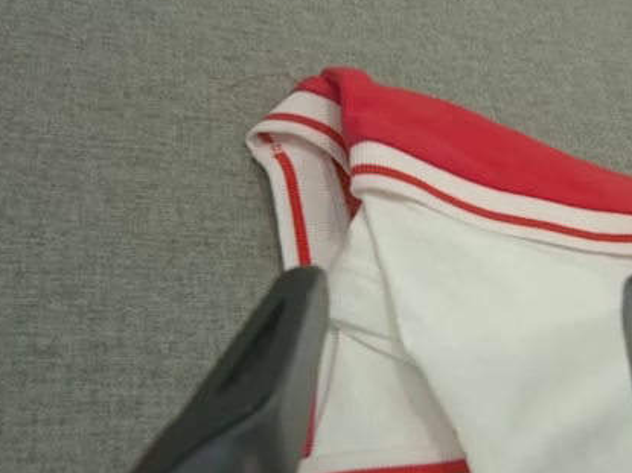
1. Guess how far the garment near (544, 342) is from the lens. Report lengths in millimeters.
180 millimeters
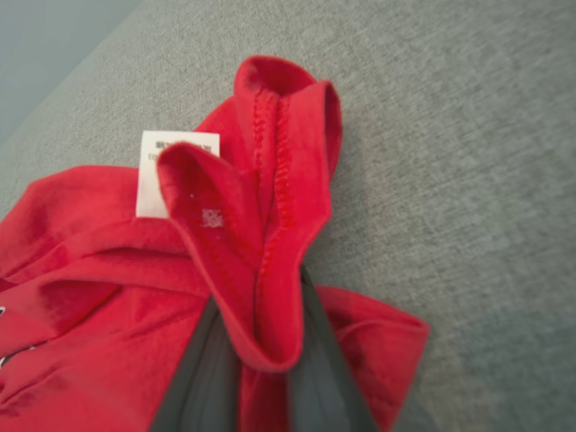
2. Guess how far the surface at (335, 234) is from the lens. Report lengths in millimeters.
94 millimeters
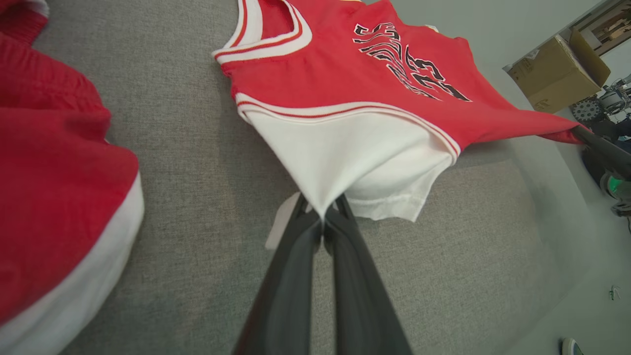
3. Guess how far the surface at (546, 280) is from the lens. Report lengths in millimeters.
277 millimeters
